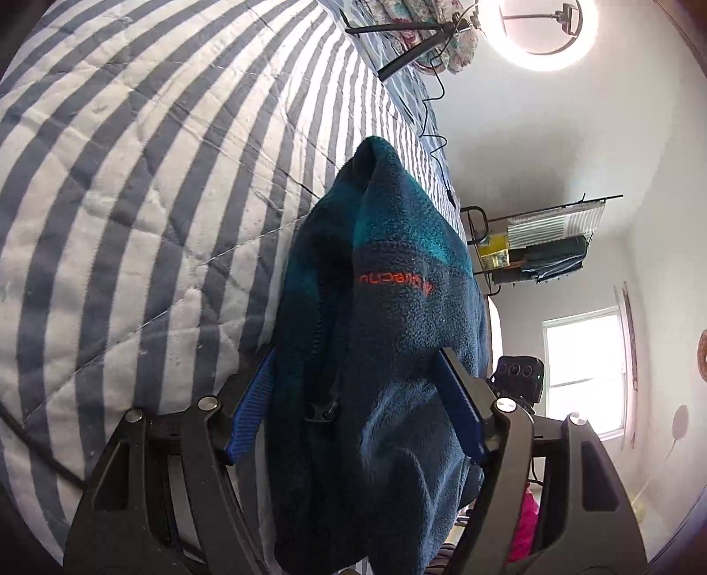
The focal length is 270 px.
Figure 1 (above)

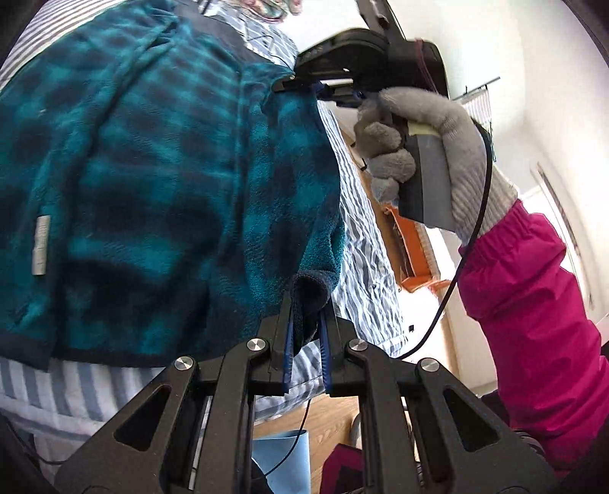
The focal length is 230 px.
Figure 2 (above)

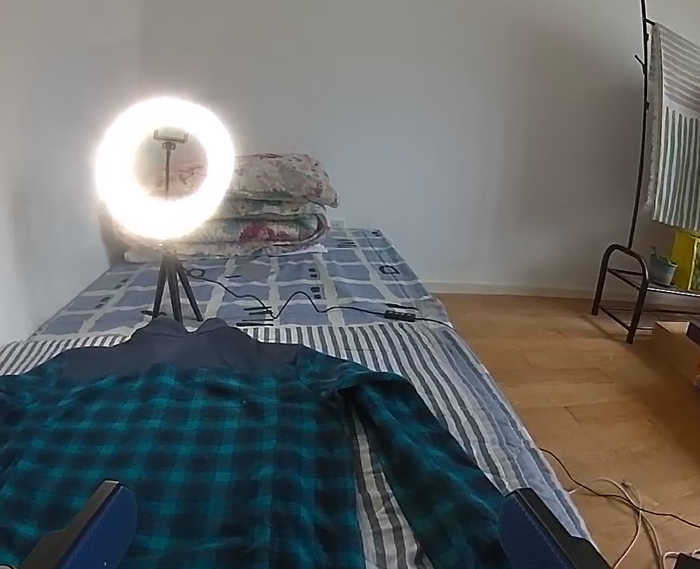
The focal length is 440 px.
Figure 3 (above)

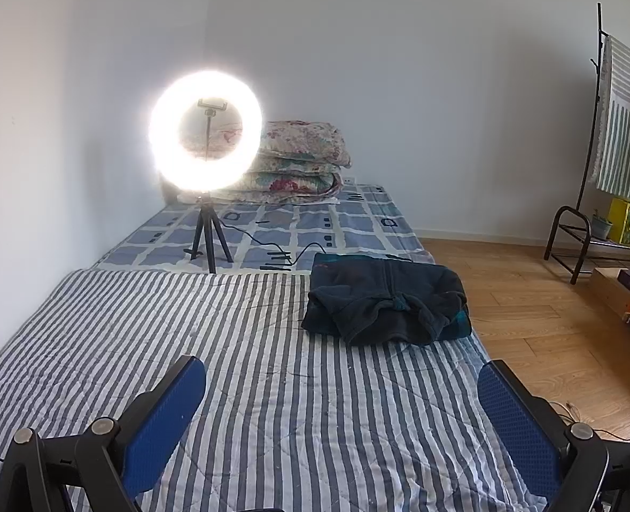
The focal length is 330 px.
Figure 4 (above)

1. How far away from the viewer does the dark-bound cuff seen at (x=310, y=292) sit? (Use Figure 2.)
It's roughly 113 millimetres from the lens.
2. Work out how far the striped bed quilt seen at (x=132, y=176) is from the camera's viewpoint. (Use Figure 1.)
70 millimetres or so.
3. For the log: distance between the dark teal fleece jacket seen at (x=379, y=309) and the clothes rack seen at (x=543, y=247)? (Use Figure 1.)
The distance is about 2854 millimetres.
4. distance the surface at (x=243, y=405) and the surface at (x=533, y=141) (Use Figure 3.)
~1953 millimetres
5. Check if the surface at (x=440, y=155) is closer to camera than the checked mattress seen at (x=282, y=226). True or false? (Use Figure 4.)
False.
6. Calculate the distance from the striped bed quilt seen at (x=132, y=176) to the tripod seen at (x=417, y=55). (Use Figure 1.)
approx 496 millimetres
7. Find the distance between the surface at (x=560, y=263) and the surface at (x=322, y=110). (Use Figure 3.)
The distance is about 1460 millimetres.
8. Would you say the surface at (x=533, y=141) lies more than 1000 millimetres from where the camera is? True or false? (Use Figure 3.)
True.
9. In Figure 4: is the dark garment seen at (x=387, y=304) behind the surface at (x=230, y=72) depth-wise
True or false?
False.
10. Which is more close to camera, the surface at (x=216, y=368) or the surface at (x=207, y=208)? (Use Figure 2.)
The surface at (x=216, y=368) is closest.
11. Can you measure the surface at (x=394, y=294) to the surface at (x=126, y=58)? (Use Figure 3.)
That's roughly 1458 millimetres.
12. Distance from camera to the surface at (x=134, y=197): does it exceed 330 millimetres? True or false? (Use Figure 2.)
False.
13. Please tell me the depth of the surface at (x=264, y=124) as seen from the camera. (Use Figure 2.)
Around 259 millimetres.
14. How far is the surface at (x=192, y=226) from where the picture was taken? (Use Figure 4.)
1119 millimetres.
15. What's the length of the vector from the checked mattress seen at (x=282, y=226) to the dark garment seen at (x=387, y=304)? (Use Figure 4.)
Somewhere around 625 millimetres.
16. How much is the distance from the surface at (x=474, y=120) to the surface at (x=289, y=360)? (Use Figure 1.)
That's roughly 2015 millimetres.
